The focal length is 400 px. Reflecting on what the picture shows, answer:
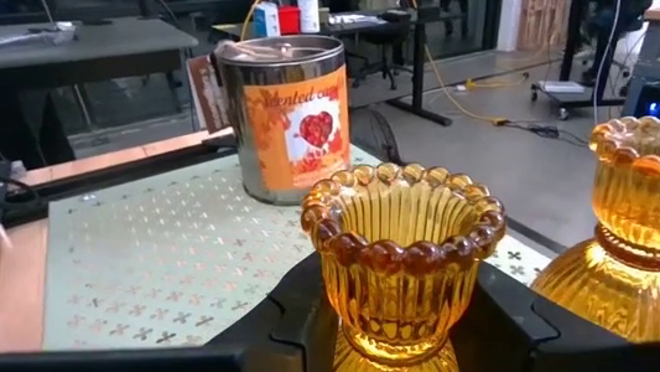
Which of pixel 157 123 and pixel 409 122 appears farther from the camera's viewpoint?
pixel 157 123

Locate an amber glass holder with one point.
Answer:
(401, 256)

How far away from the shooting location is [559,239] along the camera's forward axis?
1697 mm

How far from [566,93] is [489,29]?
2186 mm

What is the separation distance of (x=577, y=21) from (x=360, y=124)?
241.2 centimetres

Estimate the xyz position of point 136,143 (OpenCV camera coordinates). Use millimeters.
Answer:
(-1437, -319, 3100)

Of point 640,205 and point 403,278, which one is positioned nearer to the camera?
point 403,278

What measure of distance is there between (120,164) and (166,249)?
18.20 inches

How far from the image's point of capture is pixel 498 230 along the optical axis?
0.222 ft

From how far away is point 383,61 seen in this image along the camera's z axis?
13.036 ft

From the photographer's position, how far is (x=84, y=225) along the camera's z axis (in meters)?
0.255

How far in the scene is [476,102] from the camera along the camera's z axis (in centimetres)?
340.5

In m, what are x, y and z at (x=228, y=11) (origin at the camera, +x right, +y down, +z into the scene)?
(-0.848, -1.467, 3.455)

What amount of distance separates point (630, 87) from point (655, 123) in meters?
2.766

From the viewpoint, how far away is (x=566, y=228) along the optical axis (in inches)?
69.44

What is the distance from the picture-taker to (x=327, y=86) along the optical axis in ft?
0.759

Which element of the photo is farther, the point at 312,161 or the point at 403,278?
the point at 312,161

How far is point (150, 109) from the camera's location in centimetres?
357.3
